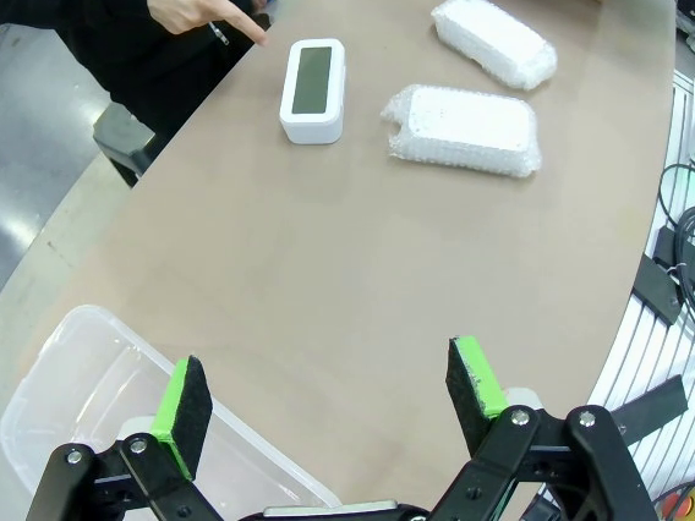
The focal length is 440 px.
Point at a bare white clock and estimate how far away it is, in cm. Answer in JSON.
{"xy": [315, 88], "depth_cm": 51.0}
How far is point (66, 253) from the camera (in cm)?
160.9
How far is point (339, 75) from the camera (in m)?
0.513
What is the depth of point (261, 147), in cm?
54.8
